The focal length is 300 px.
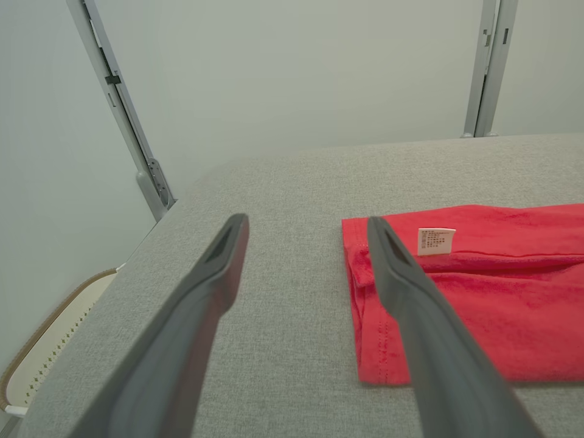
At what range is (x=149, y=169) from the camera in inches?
36.41

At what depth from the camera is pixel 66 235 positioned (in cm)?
61.5

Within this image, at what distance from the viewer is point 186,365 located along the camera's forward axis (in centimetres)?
6.4

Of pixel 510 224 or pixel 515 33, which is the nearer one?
pixel 510 224

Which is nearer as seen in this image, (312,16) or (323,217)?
(323,217)

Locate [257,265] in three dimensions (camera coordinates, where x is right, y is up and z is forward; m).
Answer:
(-0.034, -0.046, 0.297)

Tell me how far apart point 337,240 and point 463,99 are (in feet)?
2.350

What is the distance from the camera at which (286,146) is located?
2.945ft

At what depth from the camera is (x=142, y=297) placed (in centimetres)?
29.5

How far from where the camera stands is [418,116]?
813mm

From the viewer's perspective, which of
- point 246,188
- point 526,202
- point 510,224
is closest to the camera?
point 510,224

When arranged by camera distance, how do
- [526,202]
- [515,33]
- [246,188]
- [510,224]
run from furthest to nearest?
[515,33] > [246,188] > [526,202] > [510,224]

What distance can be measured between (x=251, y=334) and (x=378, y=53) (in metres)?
0.759

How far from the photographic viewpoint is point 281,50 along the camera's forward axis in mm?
756

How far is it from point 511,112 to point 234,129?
78.1cm

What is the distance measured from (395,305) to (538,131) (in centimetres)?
100.7

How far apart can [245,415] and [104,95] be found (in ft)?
2.680

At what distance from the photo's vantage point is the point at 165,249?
0.356 m

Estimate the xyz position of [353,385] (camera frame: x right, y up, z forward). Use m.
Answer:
(0.042, -0.113, 0.203)

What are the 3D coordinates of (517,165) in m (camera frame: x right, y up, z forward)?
(0.294, 0.069, 0.373)

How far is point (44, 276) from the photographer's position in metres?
0.561

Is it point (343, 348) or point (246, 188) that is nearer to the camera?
point (343, 348)

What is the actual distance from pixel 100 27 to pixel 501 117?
1.108m
